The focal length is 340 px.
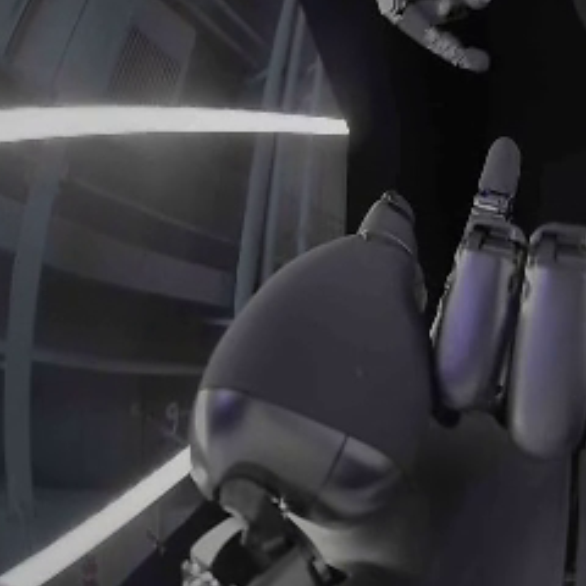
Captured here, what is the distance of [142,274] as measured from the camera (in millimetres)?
2156

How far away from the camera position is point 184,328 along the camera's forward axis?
7.774ft

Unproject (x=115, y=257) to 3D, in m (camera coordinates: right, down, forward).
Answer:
(-1.134, -0.133, 2.037)

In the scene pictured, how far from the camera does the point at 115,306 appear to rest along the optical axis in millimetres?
2067

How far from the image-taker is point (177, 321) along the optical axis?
7.661 ft

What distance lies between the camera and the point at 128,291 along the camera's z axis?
211.4 cm

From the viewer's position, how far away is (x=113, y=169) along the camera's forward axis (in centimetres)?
208.6

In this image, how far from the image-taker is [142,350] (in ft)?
7.170

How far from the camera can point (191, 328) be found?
7.897 feet

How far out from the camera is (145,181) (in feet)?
7.387
